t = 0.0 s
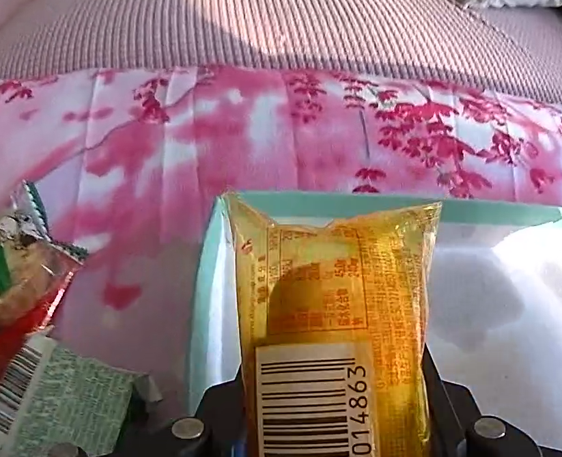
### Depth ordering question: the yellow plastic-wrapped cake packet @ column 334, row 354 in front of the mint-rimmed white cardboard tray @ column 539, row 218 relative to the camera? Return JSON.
{"result": true}

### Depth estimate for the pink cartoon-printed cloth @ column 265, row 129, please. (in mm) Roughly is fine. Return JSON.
{"result_mm": 232}

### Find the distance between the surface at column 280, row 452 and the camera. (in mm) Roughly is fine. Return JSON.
{"result_mm": 76}

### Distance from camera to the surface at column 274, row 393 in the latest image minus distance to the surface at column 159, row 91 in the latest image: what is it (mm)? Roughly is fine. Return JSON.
{"result_mm": -171}

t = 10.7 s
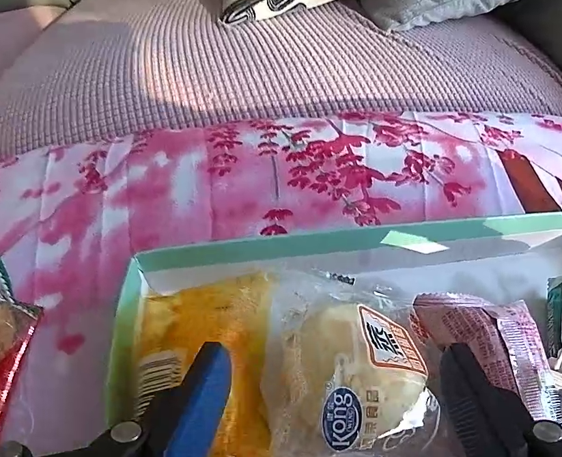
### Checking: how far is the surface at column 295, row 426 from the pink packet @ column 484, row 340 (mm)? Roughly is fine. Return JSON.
{"result_mm": 81}

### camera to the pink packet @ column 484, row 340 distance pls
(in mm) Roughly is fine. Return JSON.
{"result_mm": 146}

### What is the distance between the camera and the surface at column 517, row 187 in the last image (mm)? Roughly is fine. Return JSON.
{"result_mm": 262}

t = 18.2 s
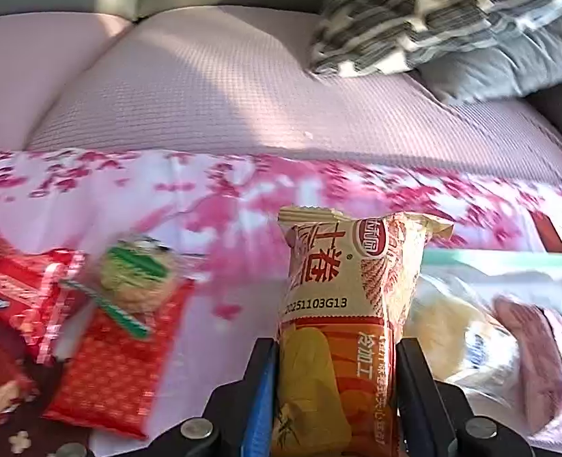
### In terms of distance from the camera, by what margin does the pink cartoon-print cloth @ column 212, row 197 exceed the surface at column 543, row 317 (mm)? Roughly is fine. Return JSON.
{"result_mm": 114}

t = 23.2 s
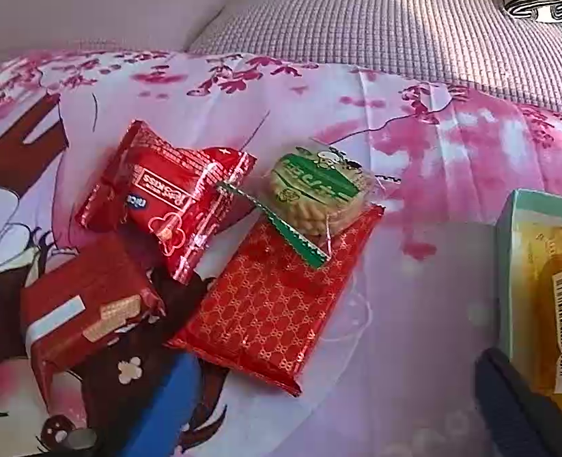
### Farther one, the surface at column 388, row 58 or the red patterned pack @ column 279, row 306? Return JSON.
{"result": "surface at column 388, row 58"}

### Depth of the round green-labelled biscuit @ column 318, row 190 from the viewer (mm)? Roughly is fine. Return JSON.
{"result_mm": 201}

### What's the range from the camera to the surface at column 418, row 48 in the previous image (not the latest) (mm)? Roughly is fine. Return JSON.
{"result_mm": 474}

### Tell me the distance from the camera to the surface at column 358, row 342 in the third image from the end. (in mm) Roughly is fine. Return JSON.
{"result_mm": 136}

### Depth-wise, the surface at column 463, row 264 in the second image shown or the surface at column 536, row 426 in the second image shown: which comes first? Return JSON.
{"result": "surface at column 536, row 426 in the second image shown"}

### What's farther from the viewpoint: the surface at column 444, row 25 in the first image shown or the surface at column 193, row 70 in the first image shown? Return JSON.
{"result": "surface at column 444, row 25 in the first image shown"}

